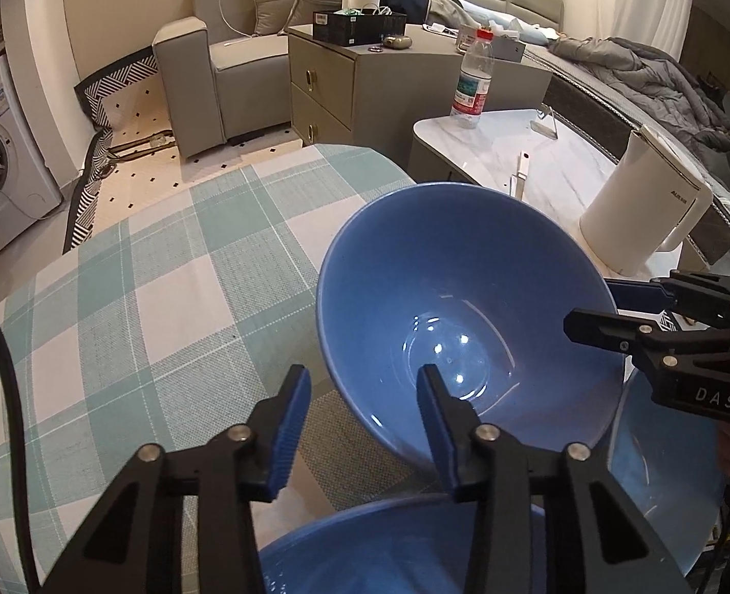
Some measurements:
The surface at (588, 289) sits 0.16 metres from the camera.
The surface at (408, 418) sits 0.14 metres from the camera.
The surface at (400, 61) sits 0.49 metres from the camera.
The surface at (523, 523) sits 0.05 metres from the camera.
